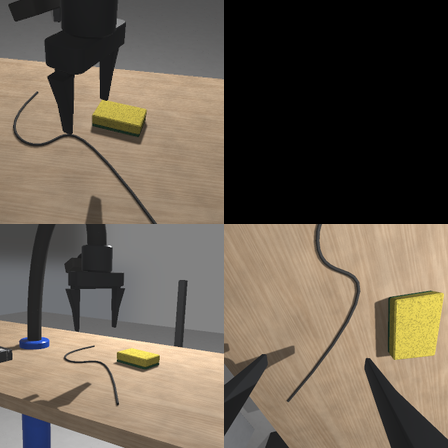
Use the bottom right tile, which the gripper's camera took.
I'd like to know which is nearer the camera: the point at column 386, row 372 or the sponge located at column 413, row 324. Answer: the sponge located at column 413, row 324
Checking: how far is the point at column 346, row 234 from my camera right now? No need to be exact. Answer: 8 inches
Can you measure the point at column 346, row 234 to the sponge located at column 413, row 324? No need to be exact. Answer: 6 inches
